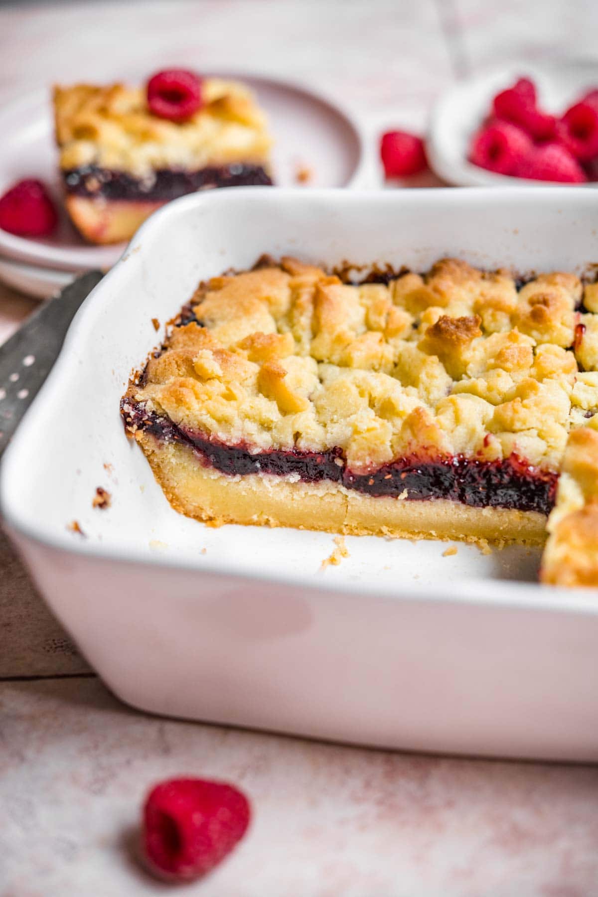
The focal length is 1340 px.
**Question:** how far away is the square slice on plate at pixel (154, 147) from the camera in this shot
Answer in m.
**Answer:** 0.419 metres

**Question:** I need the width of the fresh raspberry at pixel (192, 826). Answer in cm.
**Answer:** 1.9 centimetres

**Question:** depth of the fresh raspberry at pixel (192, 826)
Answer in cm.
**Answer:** 25.3 centimetres

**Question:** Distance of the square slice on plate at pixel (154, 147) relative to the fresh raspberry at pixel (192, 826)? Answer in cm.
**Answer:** 23.6 centimetres

